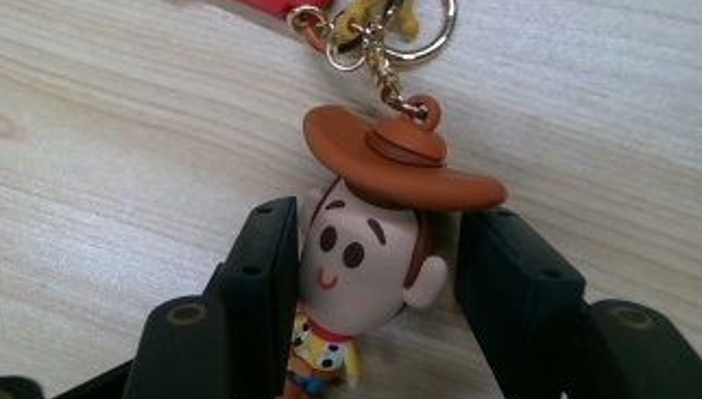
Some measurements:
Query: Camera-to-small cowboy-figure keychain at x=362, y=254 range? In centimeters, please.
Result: 8.3 centimeters
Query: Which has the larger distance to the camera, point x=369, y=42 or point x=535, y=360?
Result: point x=369, y=42
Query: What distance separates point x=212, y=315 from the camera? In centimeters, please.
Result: 6.7 centimeters
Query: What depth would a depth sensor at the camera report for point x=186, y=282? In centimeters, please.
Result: 11.5 centimeters
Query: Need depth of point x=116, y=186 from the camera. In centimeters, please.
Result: 11.6 centimeters
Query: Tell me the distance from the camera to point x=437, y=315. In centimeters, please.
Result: 11.2 centimeters
